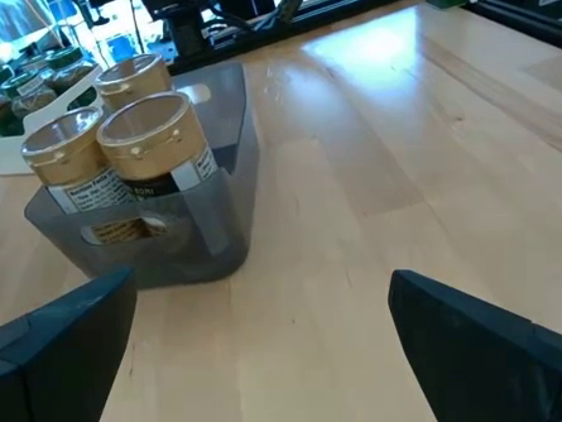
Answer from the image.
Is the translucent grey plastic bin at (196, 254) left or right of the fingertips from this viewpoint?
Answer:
left
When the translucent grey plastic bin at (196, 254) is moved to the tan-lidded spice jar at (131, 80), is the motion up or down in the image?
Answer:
up
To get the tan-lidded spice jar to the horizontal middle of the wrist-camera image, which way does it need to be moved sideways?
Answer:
right
